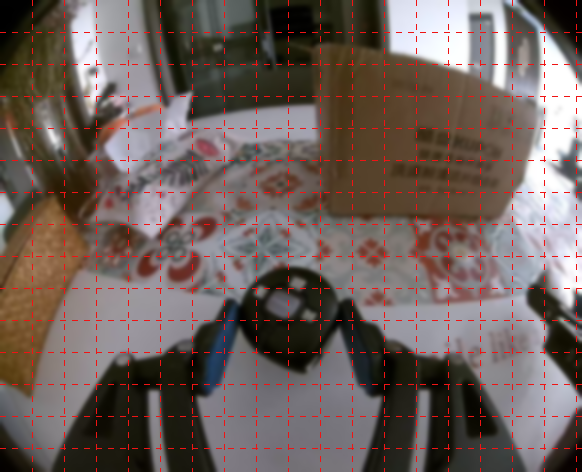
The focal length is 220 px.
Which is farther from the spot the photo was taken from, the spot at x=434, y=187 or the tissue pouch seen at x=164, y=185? The more distant is the tissue pouch seen at x=164, y=185.
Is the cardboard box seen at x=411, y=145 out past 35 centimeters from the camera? No.
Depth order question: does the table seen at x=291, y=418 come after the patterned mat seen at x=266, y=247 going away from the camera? No.
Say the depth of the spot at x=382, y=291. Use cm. Approximately 15.3 centimeters.
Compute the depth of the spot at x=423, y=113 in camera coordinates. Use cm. Roughly 11.9 centimeters.
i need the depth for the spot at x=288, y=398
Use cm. Approximately 11.1 centimeters.
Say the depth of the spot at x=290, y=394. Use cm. Close to 11.2 centimeters.
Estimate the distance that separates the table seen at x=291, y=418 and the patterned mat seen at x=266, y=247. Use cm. About 13.5 centimeters apart.
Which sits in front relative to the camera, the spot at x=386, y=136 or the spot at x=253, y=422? The spot at x=253, y=422, it seems.
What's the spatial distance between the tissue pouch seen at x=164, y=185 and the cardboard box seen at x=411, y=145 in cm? Around 23.7 centimeters.
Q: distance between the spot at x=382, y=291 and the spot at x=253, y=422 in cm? About 12.6 centimeters.
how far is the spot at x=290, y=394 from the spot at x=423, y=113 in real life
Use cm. Just about 20.9 centimeters.
